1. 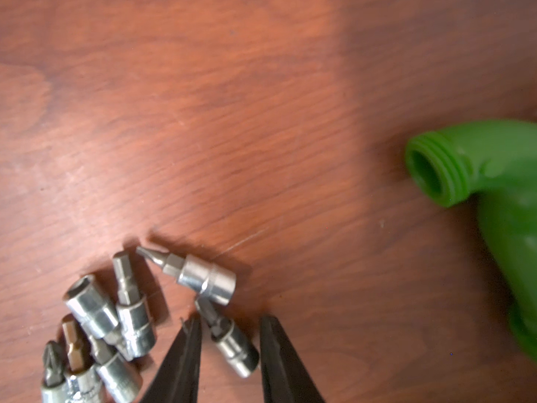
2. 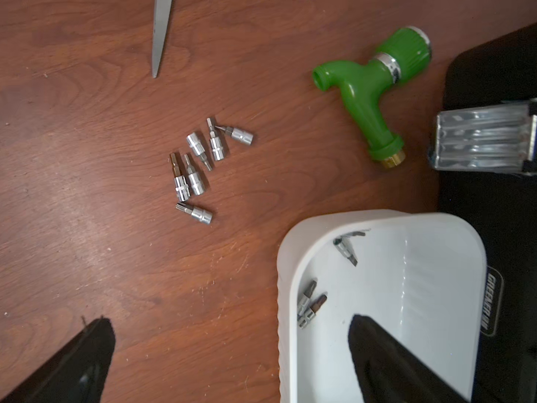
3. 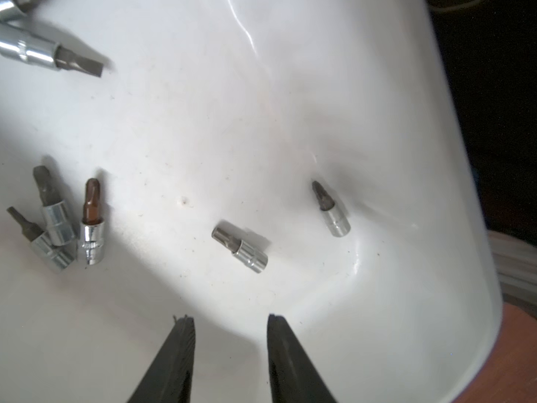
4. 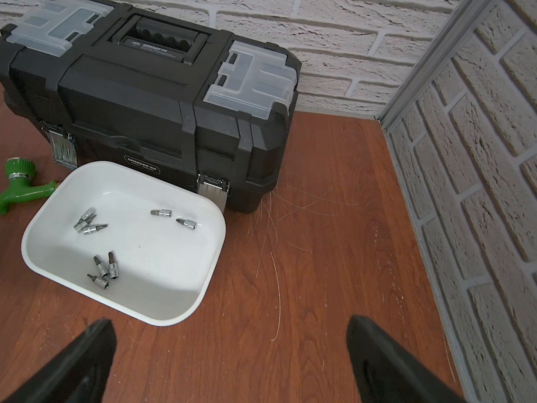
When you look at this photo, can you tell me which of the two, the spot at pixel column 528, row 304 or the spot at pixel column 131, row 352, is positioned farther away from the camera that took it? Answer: spot at pixel column 528, row 304
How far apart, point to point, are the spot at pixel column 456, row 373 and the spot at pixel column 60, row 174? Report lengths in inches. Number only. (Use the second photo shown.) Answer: 15.0
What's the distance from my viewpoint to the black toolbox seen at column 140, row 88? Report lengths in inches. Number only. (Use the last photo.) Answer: 10.8
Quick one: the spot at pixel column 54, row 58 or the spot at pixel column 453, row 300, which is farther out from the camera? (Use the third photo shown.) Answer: spot at pixel column 453, row 300
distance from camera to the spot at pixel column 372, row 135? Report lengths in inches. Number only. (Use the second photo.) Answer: 9.1
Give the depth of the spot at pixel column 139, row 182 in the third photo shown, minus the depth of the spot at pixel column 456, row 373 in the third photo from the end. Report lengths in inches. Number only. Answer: -5.8
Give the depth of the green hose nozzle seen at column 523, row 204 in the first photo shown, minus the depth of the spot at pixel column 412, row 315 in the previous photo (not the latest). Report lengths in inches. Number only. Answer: -2.3
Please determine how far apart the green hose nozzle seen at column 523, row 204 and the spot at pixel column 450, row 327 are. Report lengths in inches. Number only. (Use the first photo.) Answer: 2.5
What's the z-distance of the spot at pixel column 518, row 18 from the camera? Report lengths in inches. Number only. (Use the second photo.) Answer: 10.7
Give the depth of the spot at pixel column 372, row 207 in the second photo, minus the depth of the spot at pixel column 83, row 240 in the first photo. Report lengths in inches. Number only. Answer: 7.6
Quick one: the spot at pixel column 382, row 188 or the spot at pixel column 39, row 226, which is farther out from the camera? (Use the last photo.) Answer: spot at pixel column 382, row 188
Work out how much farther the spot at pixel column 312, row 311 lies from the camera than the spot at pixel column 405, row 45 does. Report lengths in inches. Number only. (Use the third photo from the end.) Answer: 2.2
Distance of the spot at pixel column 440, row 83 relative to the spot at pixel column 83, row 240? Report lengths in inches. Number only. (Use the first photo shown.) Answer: 4.7
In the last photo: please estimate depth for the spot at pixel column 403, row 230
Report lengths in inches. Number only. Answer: 18.8
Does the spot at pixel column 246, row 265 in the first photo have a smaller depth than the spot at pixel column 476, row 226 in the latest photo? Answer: Yes
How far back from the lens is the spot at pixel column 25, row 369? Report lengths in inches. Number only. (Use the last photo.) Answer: 10.5
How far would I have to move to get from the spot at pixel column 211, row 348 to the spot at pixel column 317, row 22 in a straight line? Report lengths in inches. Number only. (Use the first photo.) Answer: 4.4
